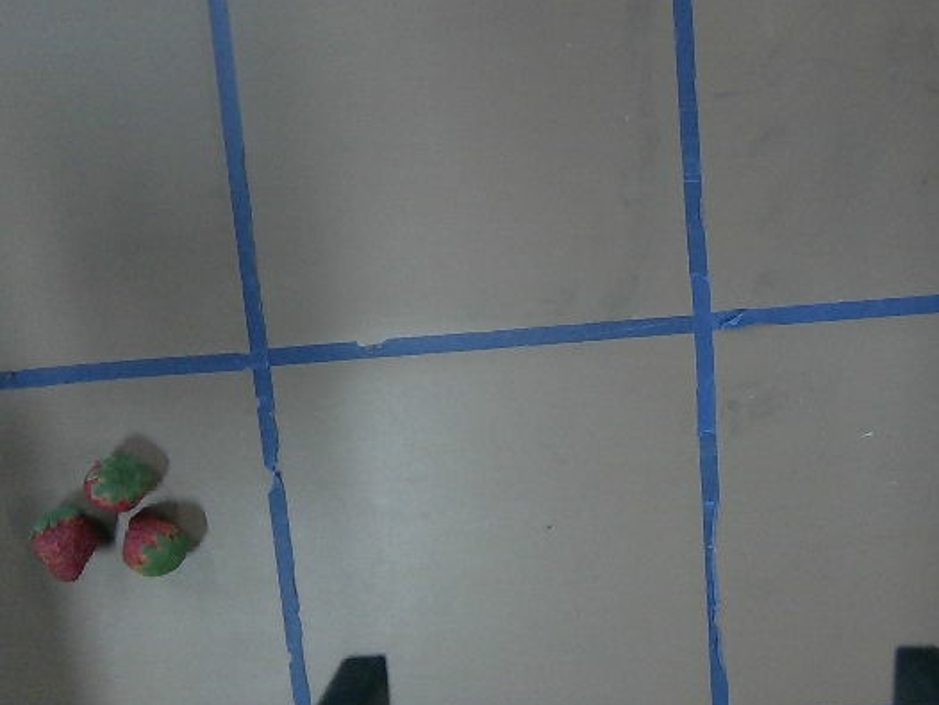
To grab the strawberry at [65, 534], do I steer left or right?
Left
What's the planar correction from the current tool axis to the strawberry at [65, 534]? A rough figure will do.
Left by 29 centimeters and down by 6 centimeters
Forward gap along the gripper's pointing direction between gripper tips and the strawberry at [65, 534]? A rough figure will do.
About 28 centimeters
